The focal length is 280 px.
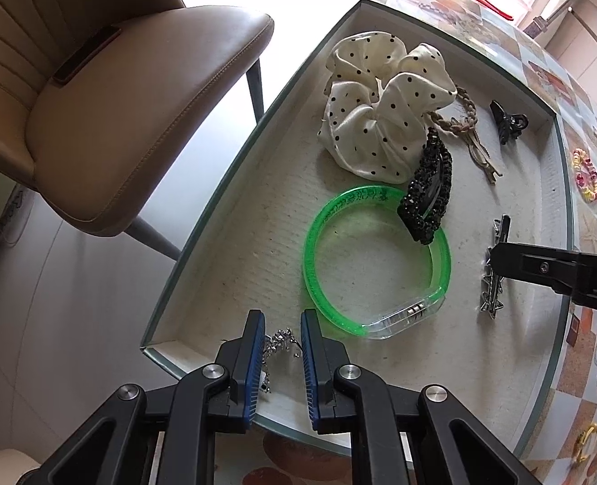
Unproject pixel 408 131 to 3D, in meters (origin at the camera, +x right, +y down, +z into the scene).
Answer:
(0.059, -0.059, 0.132)

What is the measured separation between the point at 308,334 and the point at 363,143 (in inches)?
4.03

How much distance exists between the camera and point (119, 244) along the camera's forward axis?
706mm

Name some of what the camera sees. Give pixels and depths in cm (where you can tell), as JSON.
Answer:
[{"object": "black beaded clip", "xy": [427, 190], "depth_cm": 13.4}, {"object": "silver star clip", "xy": [494, 285], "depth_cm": 13.8}, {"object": "polka-dot scrunchie", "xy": [376, 109], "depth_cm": 13.4}, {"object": "shallow white tray", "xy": [208, 226], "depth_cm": 11.3}, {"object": "pink-yellow spiral hair tie", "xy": [587, 175]}, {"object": "tan chair", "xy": [68, 86], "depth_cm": 32.1}]

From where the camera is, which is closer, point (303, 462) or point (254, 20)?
point (303, 462)

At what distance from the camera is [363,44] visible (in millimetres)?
134

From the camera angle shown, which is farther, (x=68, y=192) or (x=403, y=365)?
(x=68, y=192)

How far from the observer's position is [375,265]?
14.2 cm

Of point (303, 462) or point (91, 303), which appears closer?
point (303, 462)

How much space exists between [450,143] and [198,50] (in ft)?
1.287

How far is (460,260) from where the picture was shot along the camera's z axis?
0.146 m

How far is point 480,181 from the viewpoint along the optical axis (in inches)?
6.33

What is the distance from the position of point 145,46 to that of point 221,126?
478mm

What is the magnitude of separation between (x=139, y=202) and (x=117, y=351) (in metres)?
0.578

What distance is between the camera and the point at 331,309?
0.427 ft

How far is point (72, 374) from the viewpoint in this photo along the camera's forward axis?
59.4cm

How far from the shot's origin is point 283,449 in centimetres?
11.5

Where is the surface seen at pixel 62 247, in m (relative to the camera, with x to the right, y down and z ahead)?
(-0.781, 0.014, 0.683)
